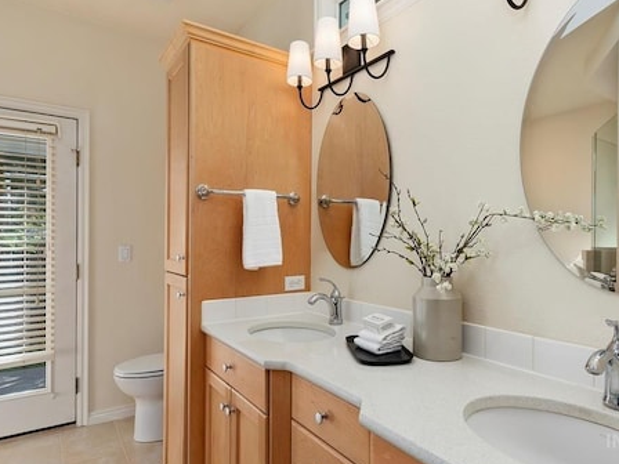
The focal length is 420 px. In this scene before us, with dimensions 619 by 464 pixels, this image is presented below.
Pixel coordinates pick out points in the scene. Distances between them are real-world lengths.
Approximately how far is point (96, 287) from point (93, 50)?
61.2 inches

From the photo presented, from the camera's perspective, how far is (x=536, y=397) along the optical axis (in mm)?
945

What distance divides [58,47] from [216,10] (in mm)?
1018

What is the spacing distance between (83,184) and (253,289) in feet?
5.15

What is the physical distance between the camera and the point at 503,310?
3.94 feet

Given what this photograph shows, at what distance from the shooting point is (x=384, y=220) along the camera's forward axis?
1.67 m

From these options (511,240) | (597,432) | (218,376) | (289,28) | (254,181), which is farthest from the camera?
(289,28)

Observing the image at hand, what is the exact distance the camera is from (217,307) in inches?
72.5

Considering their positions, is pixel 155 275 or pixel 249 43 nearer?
pixel 249 43

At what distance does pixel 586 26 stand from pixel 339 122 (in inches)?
41.6

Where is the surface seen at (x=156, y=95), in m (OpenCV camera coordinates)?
(-1.07, -0.96, 3.04)

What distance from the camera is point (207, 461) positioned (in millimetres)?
1772

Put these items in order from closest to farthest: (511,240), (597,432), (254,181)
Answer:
(597,432)
(511,240)
(254,181)

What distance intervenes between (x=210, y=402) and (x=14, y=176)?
1.90m

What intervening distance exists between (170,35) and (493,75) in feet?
8.15

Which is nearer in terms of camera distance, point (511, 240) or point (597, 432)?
point (597, 432)

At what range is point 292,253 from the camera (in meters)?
2.06

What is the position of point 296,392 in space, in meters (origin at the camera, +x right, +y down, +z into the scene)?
(-0.04, 0.47, 1.25)

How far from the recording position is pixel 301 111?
82.2 inches

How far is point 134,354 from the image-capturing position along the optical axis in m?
2.96

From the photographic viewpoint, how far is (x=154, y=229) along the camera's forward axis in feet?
9.96

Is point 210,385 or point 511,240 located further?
point 210,385

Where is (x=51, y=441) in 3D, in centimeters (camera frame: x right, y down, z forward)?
(-151, 123, 261)
